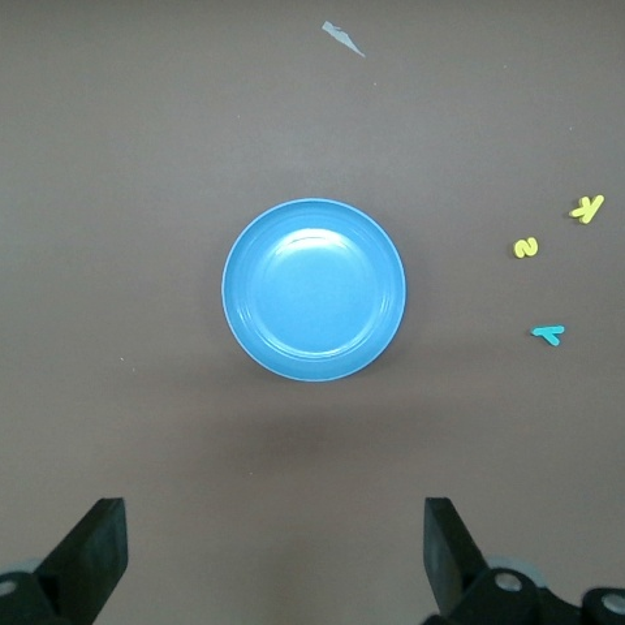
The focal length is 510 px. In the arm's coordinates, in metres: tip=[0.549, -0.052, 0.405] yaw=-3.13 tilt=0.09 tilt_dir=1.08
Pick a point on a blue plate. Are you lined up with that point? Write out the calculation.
Blue plate: pixel (314, 291)
Where the gripper would land: (315, 314)
Offset right in the image ≈ 0.000 m
Offset up in the image ≈ 0.026 m
Image right, in the arm's axes = (cos(yaw), sin(yaw)) = (cos(-3.13), sin(-3.13)) = (-1.000, -0.012)
Image up, in the arm's axes = (-sin(yaw), cos(yaw)) = (0.012, -1.000)
Move = offset right × image right + offset up × image up = 0.000 × (-1.000, -0.012) + 0.026 × (0.012, -1.000) = (0.000, -0.026) m
Target = tip + move = (0.549, -0.052) + (0.000, -0.026) = (0.549, -0.078) m
Distance to move = √(0.000² + (-0.026)²) = 0.026 m
Lined up (within 0.02 m)? 0.026 ≥ 0.02, so no
